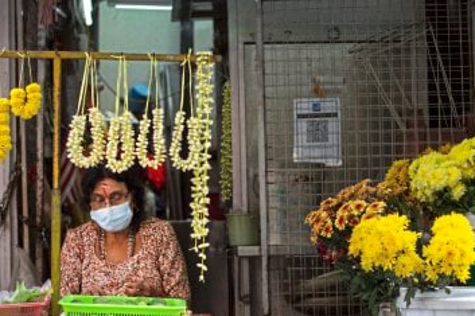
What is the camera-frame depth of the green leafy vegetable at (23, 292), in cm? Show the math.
Opposite edges: (3, 296), (48, 293)
Real size parallel to the image plane ≈ 18.2 cm
Size in pixels = sqrt((48 - 3)^2 + (296 - 293)^2) = 45 px
Focal length ≈ 960 px
Distance from the camera = focal length * real size / size in pixels = 960 * 18.2 / 45 = 388.3 cm
